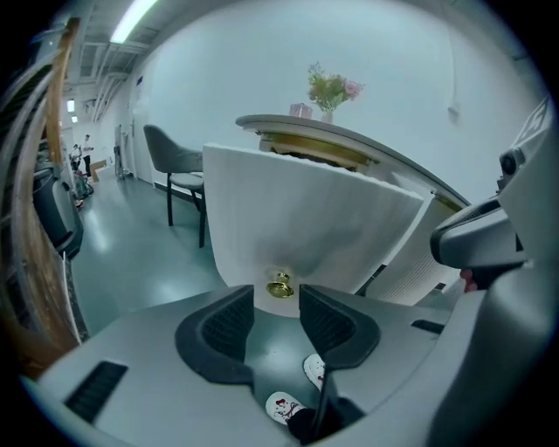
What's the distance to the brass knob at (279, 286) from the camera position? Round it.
10 centimeters

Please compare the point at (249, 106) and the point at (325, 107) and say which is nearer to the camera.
the point at (325, 107)

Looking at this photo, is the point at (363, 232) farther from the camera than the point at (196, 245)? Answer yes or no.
no

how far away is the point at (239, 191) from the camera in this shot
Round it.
10 centimeters

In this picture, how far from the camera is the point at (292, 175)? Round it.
8 centimeters

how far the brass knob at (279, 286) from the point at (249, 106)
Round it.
108 centimeters

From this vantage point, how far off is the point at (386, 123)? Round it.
53 centimeters

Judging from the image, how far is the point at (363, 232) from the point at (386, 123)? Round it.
90 centimeters

